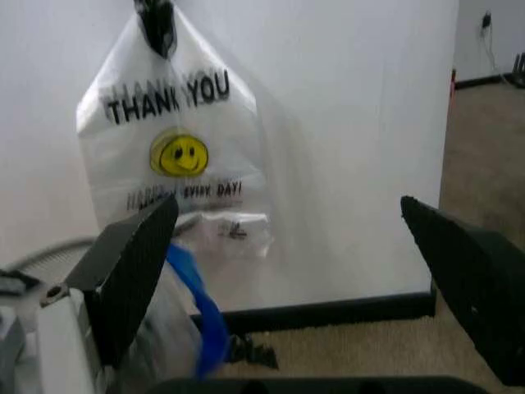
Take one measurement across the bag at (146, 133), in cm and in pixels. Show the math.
Actual size ≈ 31.2 cm
Opposite edges: (80, 141), (259, 121)
Size in pixels = √((259 - 80)² + (141 - 121)²) = 180 px
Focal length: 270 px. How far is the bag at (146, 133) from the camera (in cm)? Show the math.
Distance from the camera = focal length × actual size / size in pixels = 270 × 31.2 / 180 = 46.8 cm
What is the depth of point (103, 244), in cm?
8.6
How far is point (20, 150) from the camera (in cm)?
55.9
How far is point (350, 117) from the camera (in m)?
0.50
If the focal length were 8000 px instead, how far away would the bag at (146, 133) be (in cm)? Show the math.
Distance from the camera = focal length × actual size / size in pixels = 8000 × 31.2 / 180 = 1386.7 cm
